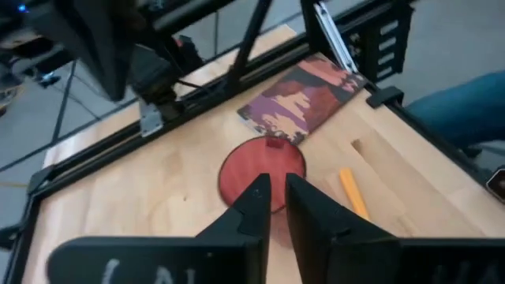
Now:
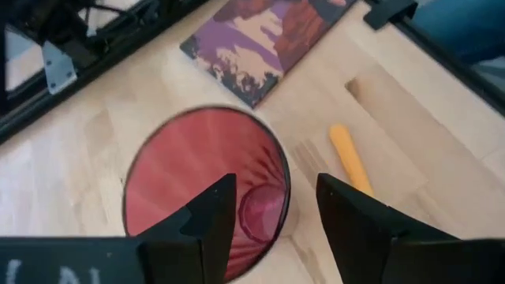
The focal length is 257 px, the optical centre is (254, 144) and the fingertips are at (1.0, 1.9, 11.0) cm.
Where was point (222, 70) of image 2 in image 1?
[265, 128]
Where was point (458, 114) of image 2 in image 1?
[432, 167]
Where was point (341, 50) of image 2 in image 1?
[349, 120]
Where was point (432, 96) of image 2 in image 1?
[413, 154]
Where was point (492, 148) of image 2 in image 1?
[455, 189]
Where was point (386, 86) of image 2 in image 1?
[380, 145]
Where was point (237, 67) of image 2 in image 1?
[276, 127]
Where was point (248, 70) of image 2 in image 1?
[283, 129]
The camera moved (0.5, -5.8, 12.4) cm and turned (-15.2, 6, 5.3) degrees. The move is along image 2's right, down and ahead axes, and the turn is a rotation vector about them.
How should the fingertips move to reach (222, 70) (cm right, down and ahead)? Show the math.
Same point in image 1: (265, 128)
Lens distortion: small, but the parallax is too slight for a reliable depth
Depth by eye ≈ 34.3 cm
Right of the camera = (x - centre x) × depth / focal length = (222 - 254) × 34.3 / 257 = -4.3 cm
Down from the camera = (y - centre y) × depth / focal length = (70 - 144) × 34.3 / 257 = -9.9 cm
From the fingertips = (right, down, depth) - fingertips = (-4.3, -9.9, 34.3) - (1.0, 1.9, 11.0) = (-5.3, -11.8, 23.3) cm
Between the fingers? no
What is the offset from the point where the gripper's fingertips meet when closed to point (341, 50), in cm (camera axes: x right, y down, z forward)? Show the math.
Same point in image 1: (349, 120)
Lens distortion: small
Corrected for the turn = (349, 120) rotated by (15.2, -6, -5.3) degrees = (319, 42)
Disparity in x = 319 - 341 = -22 px
Pixels from centre = 319 - 254 = 65 px
Depth = (focal length × move right - pixels from centre × move ahead) / disparity = (257 × 0.5 - 65 × 12.4) / (-22) = (128.5 - 806) / (-22) = -677.5 / (-22) = 30.8 cm
Right of the camera = (x - centre x) × depth / focal length = (341 - 254) × 30.8 / 257 = 10.4 cm
Down from the camera = (y - centre y) × depth / focal length = (50 - 144) × 30.8 / 257 = -11.3 cm
From the fingertips = (right, down, depth) - fingertips = (10.4, -11.3, 30.8) - (1.0, 1.9, 11.0) = (9.4, -13.2, 19.8) cm
Between the fingers? no
